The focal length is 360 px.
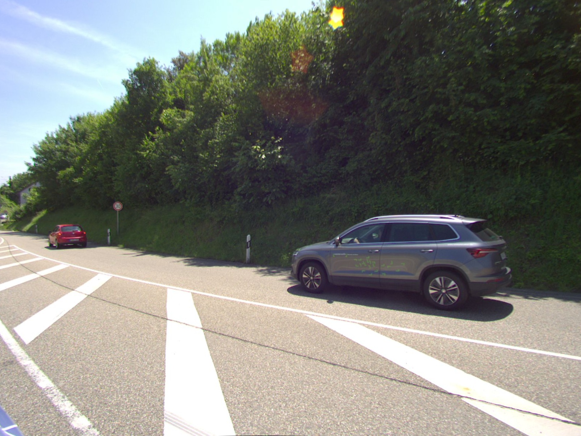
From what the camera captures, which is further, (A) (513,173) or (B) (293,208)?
(B) (293,208)

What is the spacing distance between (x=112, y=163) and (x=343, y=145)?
20.1 m

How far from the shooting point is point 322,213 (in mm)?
13775

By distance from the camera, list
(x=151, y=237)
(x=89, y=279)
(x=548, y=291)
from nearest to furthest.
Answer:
(x=548, y=291) < (x=89, y=279) < (x=151, y=237)

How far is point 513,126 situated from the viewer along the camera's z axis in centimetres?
1080

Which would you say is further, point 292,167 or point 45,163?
point 45,163

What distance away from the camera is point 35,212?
190 ft

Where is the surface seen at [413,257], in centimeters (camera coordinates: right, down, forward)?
(216, 68, 658)

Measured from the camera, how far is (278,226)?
14.9 metres

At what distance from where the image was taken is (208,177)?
18668 mm

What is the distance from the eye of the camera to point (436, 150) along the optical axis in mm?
12551

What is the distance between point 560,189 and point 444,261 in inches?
219

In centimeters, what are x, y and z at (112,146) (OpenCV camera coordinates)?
(-1656, -647, 3252)

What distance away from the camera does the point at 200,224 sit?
19.4 metres

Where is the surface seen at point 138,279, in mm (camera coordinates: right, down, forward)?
(-4475, 1761, 10397)

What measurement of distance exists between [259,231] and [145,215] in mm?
13746

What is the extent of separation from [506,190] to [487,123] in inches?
83.5

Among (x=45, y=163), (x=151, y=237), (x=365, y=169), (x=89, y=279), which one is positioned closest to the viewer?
(x=89, y=279)

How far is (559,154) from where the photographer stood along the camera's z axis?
11329 millimetres

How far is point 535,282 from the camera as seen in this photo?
5.86 metres

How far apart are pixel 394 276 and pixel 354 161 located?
7879 millimetres

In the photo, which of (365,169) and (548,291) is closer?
(548,291)

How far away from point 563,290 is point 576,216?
16.8ft
